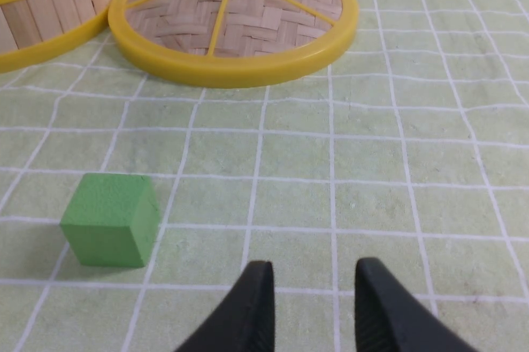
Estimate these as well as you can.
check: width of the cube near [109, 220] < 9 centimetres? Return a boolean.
true
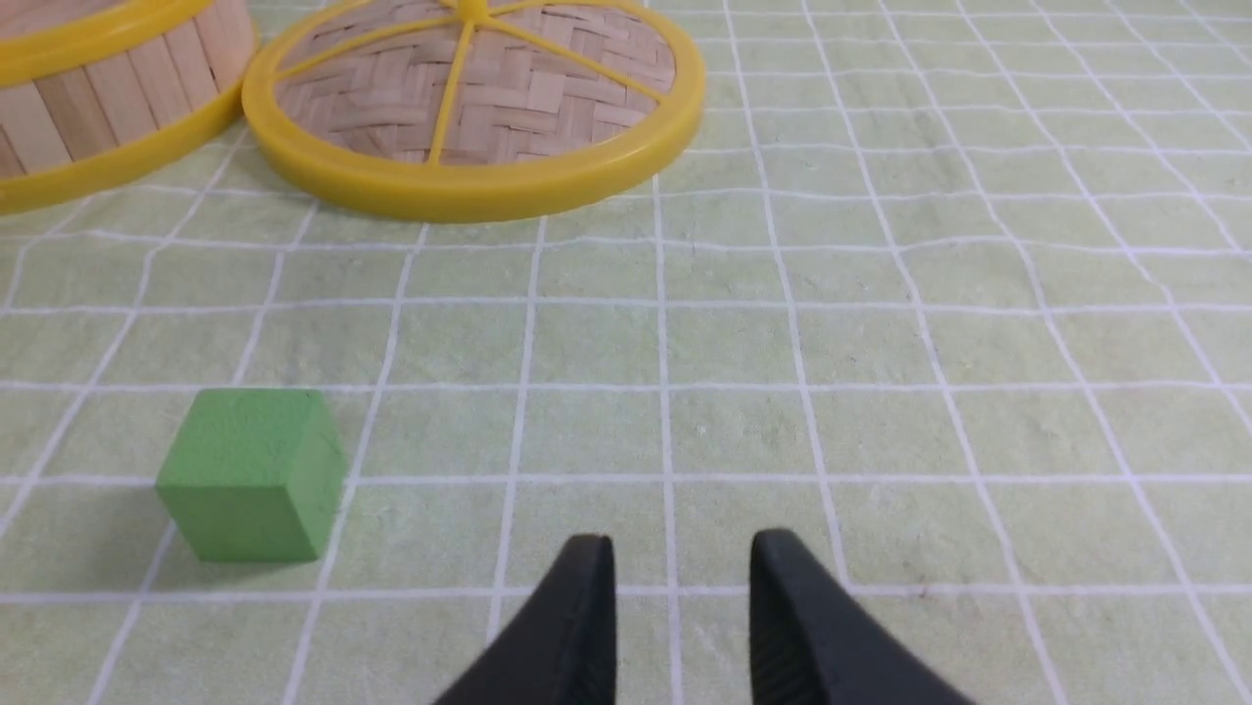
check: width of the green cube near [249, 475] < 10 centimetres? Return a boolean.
true
